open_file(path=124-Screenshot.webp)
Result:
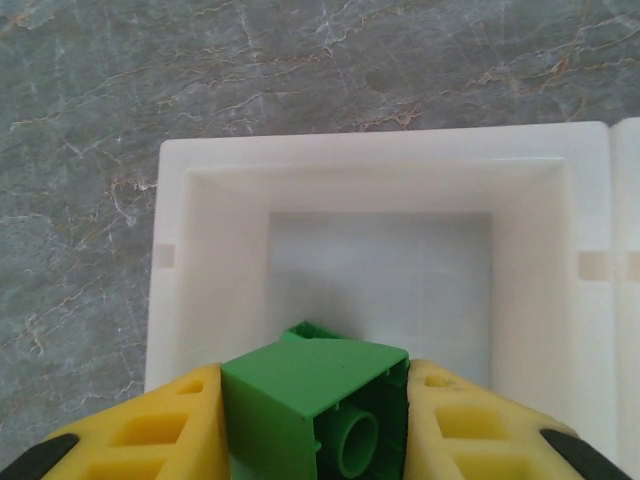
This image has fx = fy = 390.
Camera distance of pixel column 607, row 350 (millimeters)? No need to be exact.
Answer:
89 millimeters
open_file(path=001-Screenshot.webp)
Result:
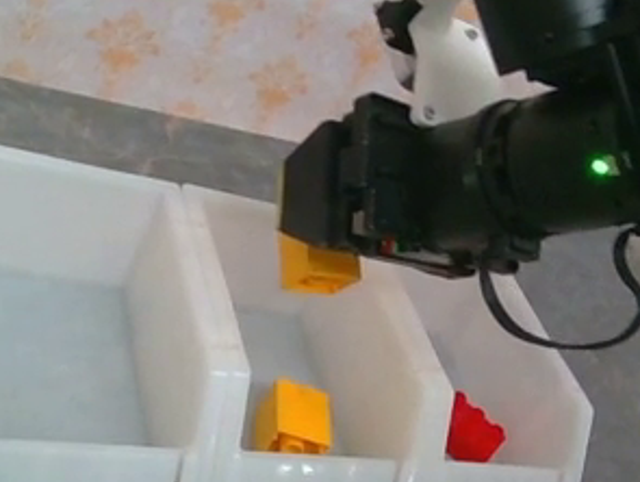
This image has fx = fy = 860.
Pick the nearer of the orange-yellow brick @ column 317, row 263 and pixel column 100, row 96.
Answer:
the orange-yellow brick @ column 317, row 263
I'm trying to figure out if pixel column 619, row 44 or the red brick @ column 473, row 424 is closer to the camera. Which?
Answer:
pixel column 619, row 44
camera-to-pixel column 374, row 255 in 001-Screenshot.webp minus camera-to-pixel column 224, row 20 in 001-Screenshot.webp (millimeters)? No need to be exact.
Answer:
-322 millimeters
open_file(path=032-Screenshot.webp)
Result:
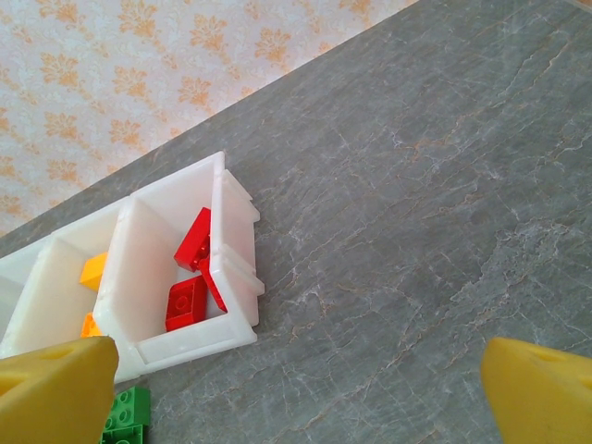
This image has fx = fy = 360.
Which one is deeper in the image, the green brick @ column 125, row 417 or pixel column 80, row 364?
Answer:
the green brick @ column 125, row 417
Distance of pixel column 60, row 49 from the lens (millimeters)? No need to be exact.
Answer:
501 millimeters
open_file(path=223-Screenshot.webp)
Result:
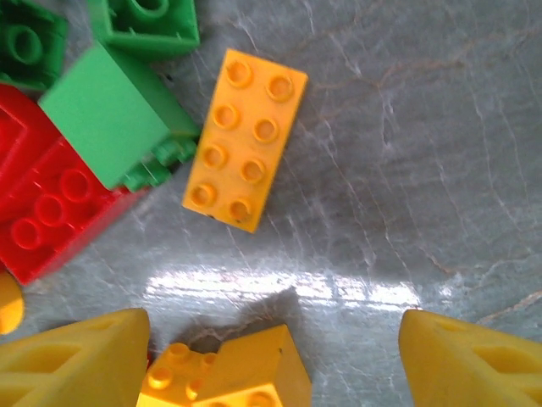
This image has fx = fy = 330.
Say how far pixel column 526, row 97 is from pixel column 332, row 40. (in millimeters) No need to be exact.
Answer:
73 millimeters
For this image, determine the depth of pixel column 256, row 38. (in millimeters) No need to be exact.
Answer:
129 millimeters
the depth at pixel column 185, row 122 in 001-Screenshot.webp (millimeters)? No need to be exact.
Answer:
708 millimeters
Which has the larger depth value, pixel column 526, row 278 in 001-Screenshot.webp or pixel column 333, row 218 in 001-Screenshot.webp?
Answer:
pixel column 526, row 278 in 001-Screenshot.webp
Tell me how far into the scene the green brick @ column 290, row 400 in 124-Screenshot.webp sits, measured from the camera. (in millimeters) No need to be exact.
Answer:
69 millimeters
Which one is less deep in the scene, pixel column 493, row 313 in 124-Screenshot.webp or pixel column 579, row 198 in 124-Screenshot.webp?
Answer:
pixel column 579, row 198 in 124-Screenshot.webp
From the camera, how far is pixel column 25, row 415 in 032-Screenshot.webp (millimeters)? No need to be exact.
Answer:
64 millimeters
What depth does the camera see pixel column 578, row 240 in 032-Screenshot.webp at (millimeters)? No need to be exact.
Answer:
249 millimeters
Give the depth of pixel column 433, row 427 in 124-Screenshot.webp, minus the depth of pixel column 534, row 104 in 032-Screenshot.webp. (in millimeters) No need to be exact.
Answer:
-263 millimeters
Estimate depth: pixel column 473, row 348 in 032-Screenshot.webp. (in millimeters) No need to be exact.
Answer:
241 millimeters
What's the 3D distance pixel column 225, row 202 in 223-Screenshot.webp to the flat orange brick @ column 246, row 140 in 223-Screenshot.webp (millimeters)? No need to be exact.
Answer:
25 millimeters
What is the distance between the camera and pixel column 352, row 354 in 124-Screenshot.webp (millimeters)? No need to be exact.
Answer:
87 millimeters
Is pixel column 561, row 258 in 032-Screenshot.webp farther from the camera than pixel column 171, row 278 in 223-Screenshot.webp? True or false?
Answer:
true
